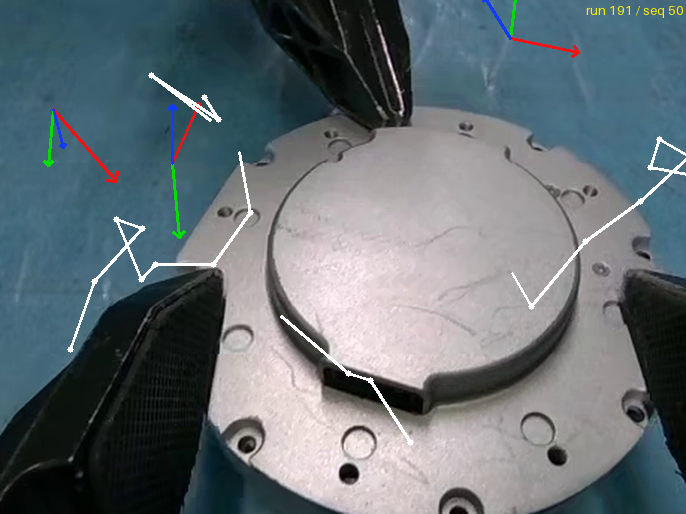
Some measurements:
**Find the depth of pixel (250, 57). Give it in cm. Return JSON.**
{"answer_cm": 21.5}

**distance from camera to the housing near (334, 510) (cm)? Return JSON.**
{"answer_cm": 8.9}

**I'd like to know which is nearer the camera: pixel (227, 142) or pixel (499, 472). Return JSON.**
{"answer": "pixel (499, 472)"}

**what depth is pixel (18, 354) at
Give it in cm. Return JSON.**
{"answer_cm": 14.6}

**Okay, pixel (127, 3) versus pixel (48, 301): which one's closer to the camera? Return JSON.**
{"answer": "pixel (48, 301)"}

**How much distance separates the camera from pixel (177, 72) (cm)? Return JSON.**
{"answer_cm": 21.2}

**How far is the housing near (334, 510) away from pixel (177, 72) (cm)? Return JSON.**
{"answer_cm": 17.1}

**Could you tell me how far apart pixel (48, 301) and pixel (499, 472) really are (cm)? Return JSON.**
{"answer_cm": 12.1}

